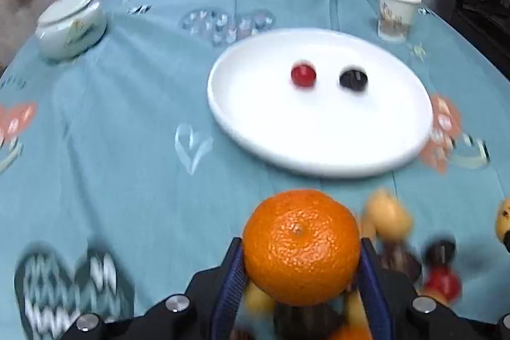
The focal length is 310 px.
- For my lab report, what is the width of the orange mandarin?
A) 2.4 cm B) 1.4 cm C) 4.2 cm D) 0.8 cm
- C
- Please tell me the depth of the red fruit at pixel [304, 75] as seen from the camera.
A) 35.7 cm B) 22.1 cm
- A
- What is the Euclidean distance between the blue patterned cloth at pixel [97, 148] and the lidded ceramic jar at pixel [70, 27]?
A) 25.7 cm B) 36.7 cm C) 17.9 cm D) 12.6 cm
- A
- Which has the lower depth value, the dark fruit at pixel [353, 79] or the blue patterned cloth?
A) the dark fruit B) the blue patterned cloth
- B
- depth check: the paper cup vs the white plate, which is farther
A) the paper cup B) the white plate
- A
